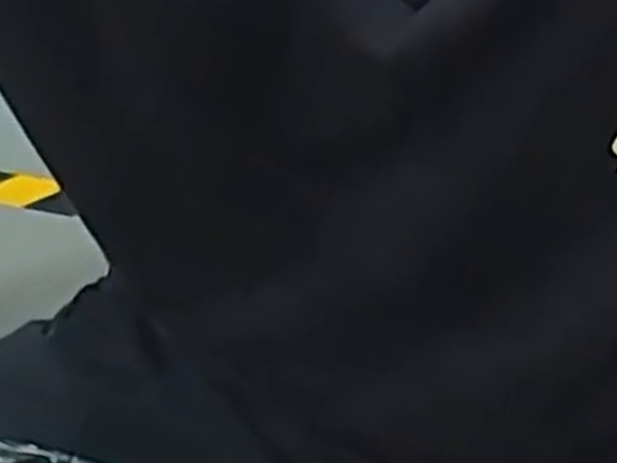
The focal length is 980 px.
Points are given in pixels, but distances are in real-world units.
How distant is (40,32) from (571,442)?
0.982ft

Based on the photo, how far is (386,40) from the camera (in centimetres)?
24.8

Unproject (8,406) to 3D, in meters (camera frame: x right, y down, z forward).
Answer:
(-0.169, 0.099, 0.557)

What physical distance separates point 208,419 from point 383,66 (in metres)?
0.316

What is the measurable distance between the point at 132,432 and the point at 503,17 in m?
0.366

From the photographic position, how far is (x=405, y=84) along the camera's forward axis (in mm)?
257

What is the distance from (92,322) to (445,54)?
35.8 centimetres

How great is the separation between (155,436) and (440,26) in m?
0.349

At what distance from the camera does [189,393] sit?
53.0cm

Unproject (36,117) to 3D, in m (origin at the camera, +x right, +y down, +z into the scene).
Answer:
(-0.083, -0.035, 0.308)

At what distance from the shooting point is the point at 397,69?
0.832 ft

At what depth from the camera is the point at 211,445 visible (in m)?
0.522

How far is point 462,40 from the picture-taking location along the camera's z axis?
240mm

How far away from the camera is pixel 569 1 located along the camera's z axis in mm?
223

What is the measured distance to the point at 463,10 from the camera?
0.769 feet

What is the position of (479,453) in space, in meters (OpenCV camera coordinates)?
(0.081, 0.105, 0.455)

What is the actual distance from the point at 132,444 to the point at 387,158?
30.2cm

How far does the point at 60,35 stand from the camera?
272 millimetres
